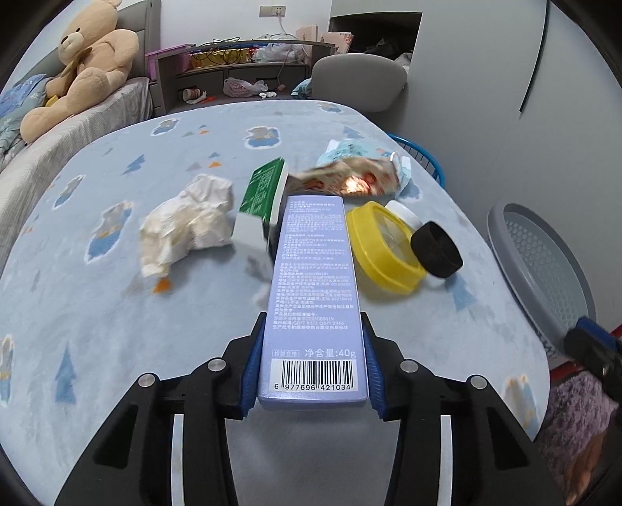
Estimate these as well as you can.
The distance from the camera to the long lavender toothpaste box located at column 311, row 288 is 12 cm.
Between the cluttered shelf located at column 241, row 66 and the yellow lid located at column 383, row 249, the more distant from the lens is the cluttered shelf.
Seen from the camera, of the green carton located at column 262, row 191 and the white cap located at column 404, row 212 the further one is the white cap.
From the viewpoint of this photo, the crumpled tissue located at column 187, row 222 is 15 cm away.
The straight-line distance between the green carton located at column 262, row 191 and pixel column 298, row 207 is 3 cm.
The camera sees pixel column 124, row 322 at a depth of 13 cm.
